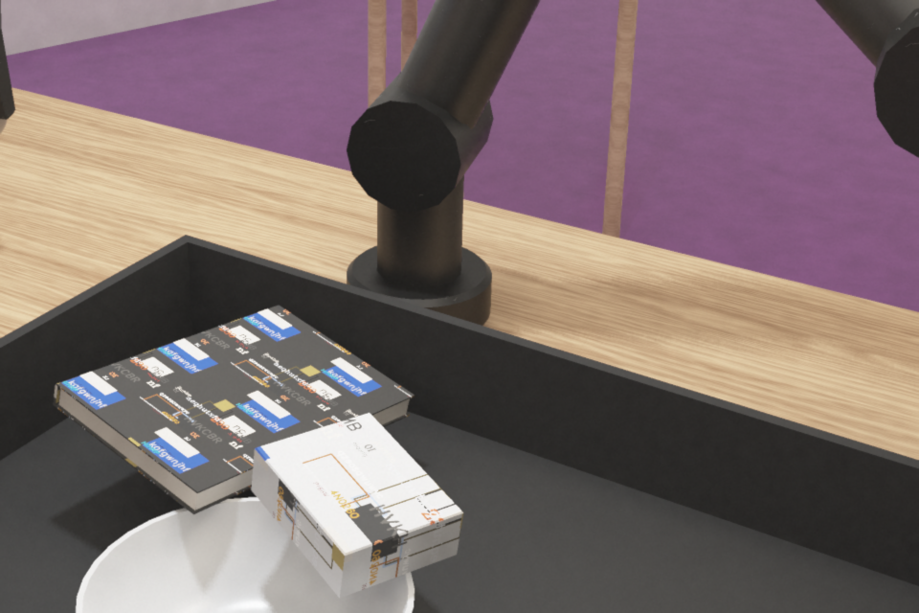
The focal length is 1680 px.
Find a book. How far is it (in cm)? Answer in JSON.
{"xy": [225, 401], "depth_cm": 94.1}
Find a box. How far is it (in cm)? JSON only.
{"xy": [355, 504], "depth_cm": 82.9}
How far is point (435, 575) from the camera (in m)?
0.91
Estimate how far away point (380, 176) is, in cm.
109.1
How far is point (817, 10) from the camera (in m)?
3.83
